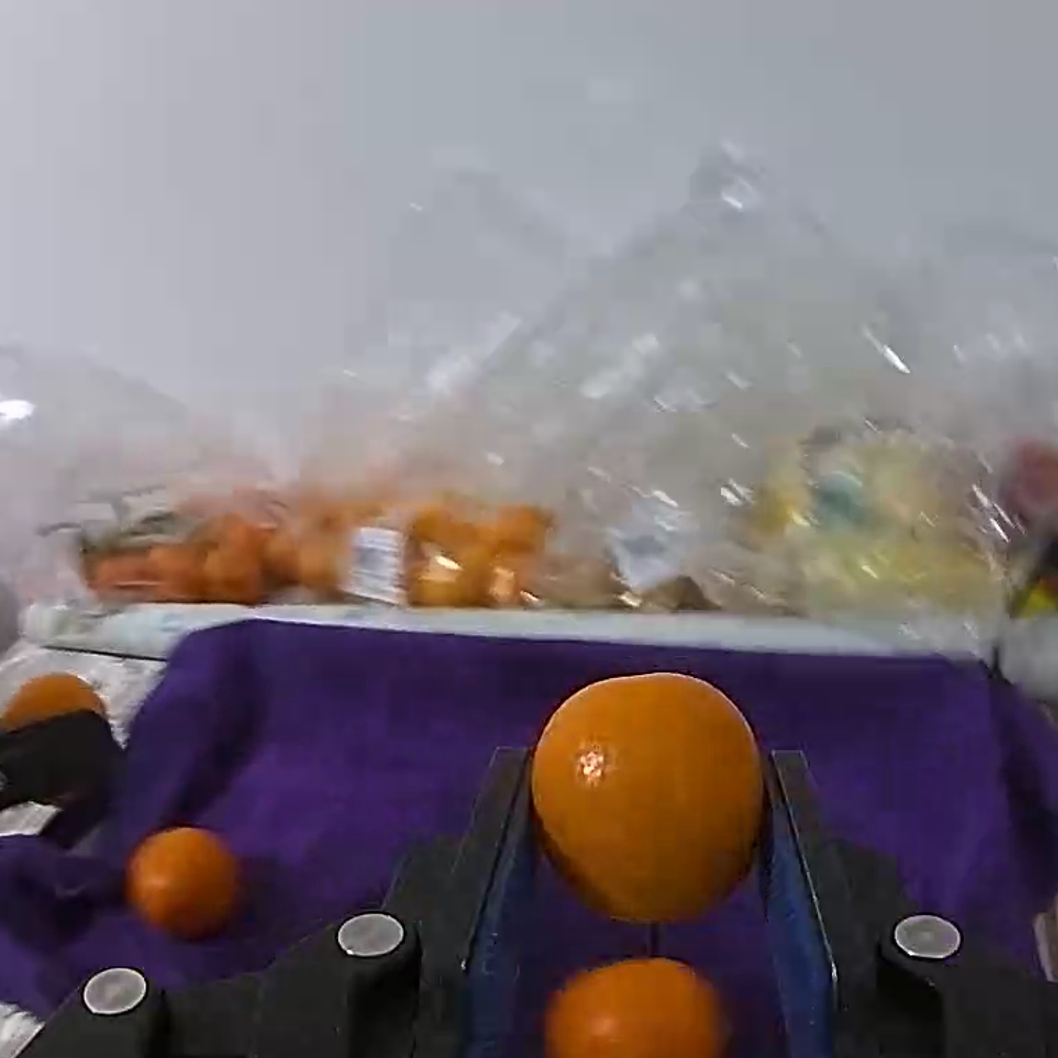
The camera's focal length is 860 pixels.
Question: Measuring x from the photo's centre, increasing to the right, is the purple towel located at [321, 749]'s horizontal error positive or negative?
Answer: negative

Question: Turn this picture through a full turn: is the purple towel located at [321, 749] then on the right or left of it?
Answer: left

